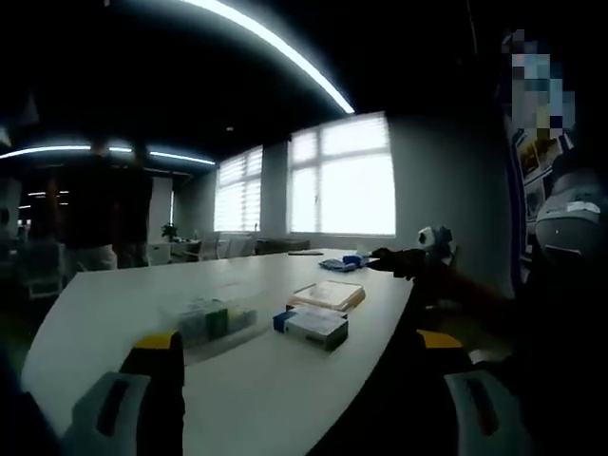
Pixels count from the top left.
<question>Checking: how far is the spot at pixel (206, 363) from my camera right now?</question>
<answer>Approximately 0.24 meters.</answer>
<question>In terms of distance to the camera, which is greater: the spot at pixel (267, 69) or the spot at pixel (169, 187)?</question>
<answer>The spot at pixel (169, 187).</answer>
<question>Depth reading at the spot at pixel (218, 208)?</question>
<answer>Approximately 4.97 meters.</answer>
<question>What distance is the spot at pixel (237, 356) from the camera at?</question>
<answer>Approximately 0.27 meters.</answer>
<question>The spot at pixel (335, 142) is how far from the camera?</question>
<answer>Approximately 2.87 meters.</answer>
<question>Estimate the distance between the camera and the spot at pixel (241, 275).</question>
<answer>Approximately 0.87 meters.</answer>
